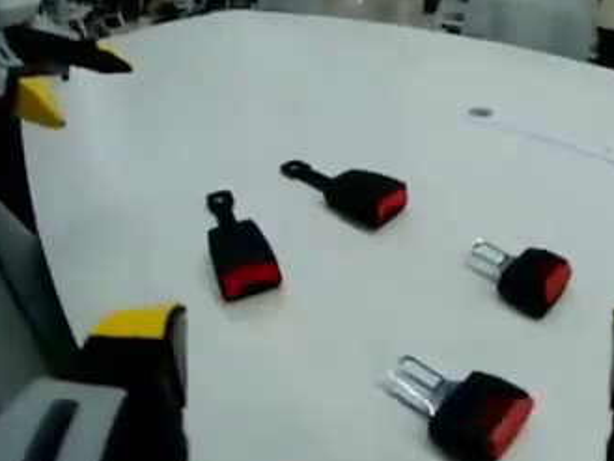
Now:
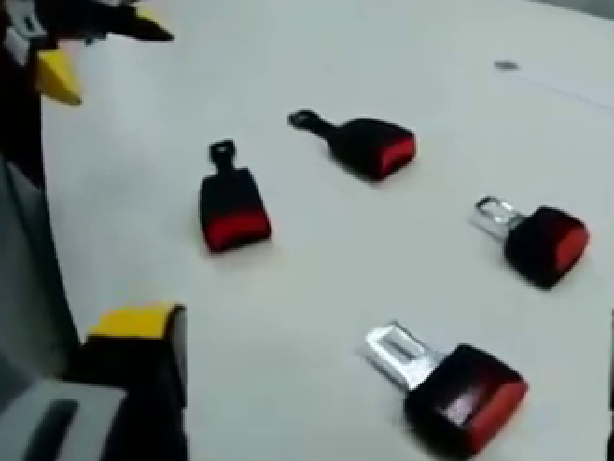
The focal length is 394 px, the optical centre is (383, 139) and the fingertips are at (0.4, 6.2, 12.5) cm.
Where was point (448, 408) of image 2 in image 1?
[467, 426]
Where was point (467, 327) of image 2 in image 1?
[472, 357]
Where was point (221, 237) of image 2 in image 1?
[235, 287]
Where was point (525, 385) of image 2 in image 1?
[531, 401]
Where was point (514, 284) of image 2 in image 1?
[508, 317]
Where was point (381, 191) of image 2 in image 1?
[378, 238]
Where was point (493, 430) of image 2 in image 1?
[508, 442]
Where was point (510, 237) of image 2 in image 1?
[502, 277]
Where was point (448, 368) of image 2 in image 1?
[464, 392]
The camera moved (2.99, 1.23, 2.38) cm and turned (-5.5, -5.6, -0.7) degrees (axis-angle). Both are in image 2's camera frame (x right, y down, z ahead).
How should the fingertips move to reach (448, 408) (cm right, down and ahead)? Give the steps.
In image 1: (467, 426)
Lens distortion: too large to triangulate
Estimated depth ≈ 14.3 cm
Right of the camera ≈ 2.9 cm
Down from the camera ≈ 11.9 cm
From the fingertips = (right, down, depth) − fingertips = (2.9, 11.9, 14.3) − (0.4, 6.2, 12.5) = (2.5, 5.7, 1.8) cm
Is that point where the fingertips would close? no
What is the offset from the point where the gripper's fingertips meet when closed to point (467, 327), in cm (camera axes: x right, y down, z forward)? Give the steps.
In image 1: (472, 357)
Lens distortion: too large to triangulate
Estimated depth ≈ 20.9 cm
Right of the camera ≈ 4.9 cm
Down from the camera ≈ 11.1 cm
From the fingertips = (right, down, depth) − fingertips = (4.9, 11.1, 20.9) − (0.4, 6.2, 12.5) = (4.5, 4.9, 8.4) cm
Is that point where the fingertips would close? no
